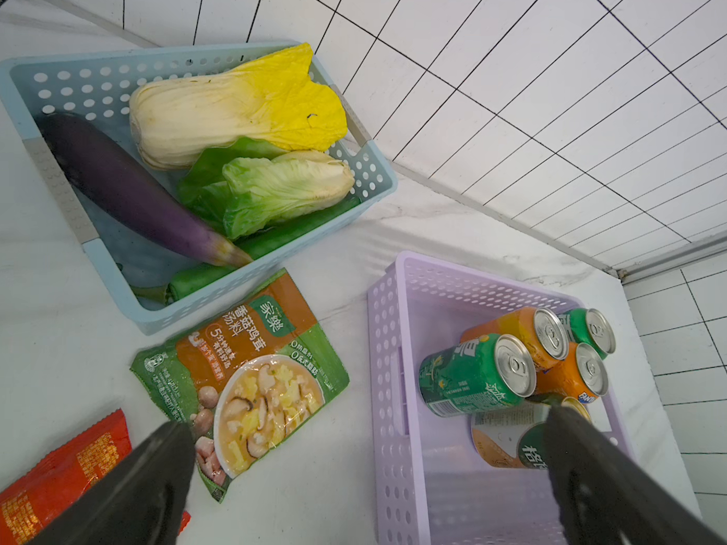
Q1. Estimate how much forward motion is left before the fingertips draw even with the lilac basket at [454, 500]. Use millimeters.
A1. 152

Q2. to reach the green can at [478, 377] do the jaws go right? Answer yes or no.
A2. yes

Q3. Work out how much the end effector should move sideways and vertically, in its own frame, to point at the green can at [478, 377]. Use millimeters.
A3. 122 to the right, 175 down

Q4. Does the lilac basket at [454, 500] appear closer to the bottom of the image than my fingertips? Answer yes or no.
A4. yes

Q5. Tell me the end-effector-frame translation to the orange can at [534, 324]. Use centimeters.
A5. 20.1 to the right, 16.7 down, 23.6 forward

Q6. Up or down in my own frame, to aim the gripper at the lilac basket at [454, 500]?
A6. down

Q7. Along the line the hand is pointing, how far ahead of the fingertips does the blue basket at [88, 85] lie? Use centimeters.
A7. 25.3

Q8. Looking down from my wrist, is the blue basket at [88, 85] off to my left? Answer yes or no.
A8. yes

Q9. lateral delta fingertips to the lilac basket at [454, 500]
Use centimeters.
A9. 11.2 to the right

